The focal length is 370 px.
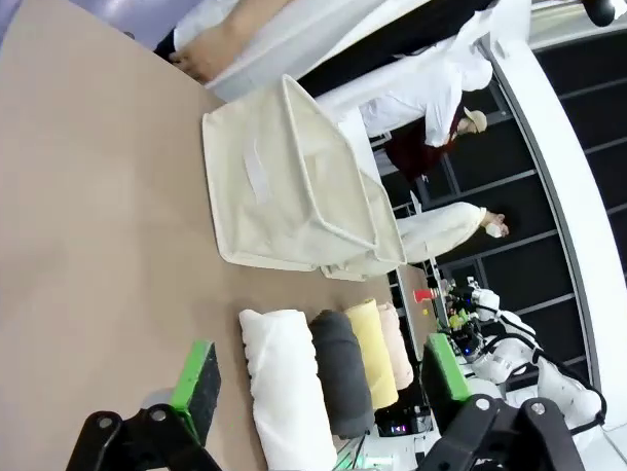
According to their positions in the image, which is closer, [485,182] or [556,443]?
[556,443]

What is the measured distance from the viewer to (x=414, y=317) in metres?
2.097

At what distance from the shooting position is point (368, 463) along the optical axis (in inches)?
36.29

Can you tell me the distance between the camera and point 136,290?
0.310 metres

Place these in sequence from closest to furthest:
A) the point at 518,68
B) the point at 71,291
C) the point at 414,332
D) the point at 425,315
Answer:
1. the point at 71,291
2. the point at 414,332
3. the point at 425,315
4. the point at 518,68

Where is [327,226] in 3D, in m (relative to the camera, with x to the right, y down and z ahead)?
(0.016, -0.010, 0.430)

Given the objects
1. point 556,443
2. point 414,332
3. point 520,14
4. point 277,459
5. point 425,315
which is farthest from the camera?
point 520,14

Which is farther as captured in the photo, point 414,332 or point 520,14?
point 520,14

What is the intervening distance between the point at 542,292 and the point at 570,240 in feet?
2.172

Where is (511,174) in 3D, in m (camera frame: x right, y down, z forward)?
(2.167, -0.680, 3.655)

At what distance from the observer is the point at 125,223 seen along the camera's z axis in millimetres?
321

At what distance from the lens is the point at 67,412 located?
20.4 centimetres

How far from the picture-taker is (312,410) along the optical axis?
0.391 m

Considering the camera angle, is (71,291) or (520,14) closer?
(71,291)

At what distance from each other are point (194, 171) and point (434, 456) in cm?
43.4

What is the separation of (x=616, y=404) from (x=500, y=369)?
3.275m

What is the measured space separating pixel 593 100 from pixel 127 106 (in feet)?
15.132

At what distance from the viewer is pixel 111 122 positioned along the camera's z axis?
33.3cm

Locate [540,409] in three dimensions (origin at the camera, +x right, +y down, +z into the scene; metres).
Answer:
(0.065, 0.050, 0.084)

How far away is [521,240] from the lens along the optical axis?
3624mm

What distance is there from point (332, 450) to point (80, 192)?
1.290 feet

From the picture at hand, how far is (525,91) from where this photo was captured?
3498mm

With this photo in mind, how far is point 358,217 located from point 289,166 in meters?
0.277
